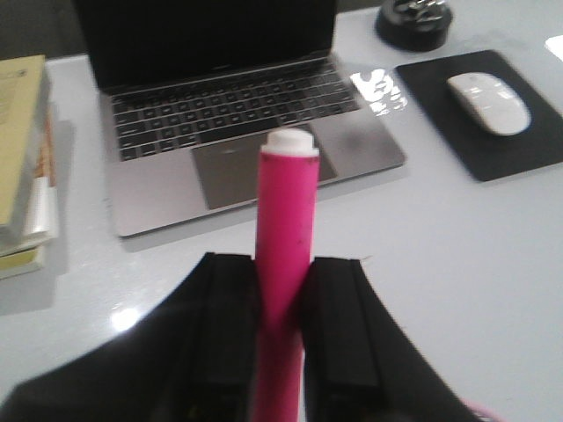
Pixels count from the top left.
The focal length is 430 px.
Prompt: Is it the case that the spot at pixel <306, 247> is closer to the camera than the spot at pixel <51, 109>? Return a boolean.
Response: true

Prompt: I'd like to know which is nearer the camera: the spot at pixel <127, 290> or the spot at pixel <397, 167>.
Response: the spot at pixel <127, 290>

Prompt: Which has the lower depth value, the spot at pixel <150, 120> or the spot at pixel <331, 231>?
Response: the spot at pixel <331, 231>

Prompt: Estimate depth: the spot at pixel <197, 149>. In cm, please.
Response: 45.8 cm

